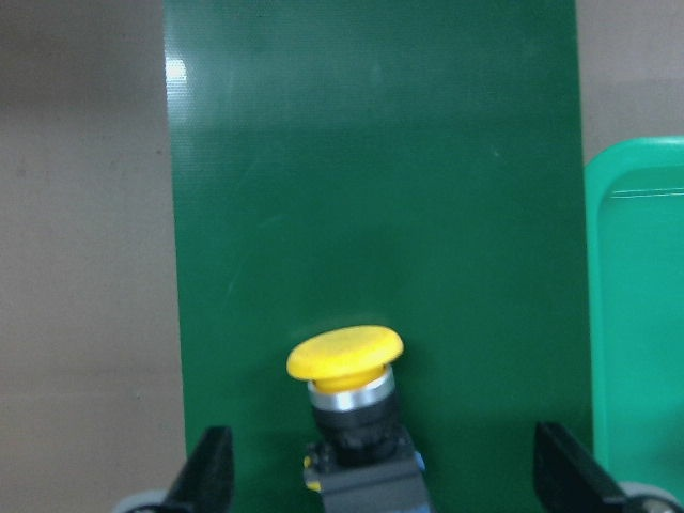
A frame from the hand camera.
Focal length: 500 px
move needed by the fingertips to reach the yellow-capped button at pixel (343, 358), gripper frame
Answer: Should be 1.2 cm to the left, 2.7 cm up and 0.5 cm back.
